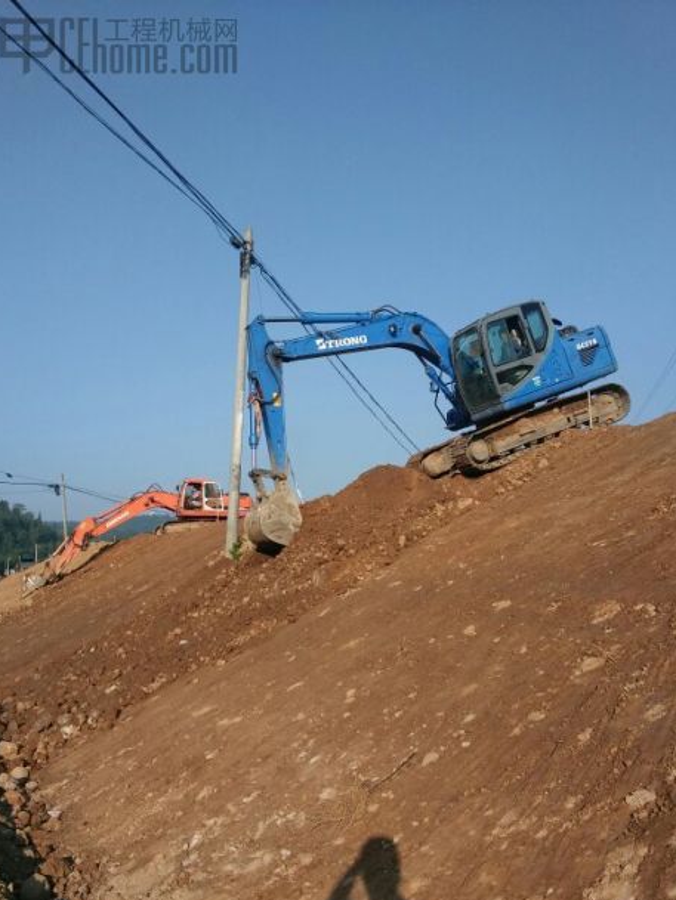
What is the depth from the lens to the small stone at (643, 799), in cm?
389.8
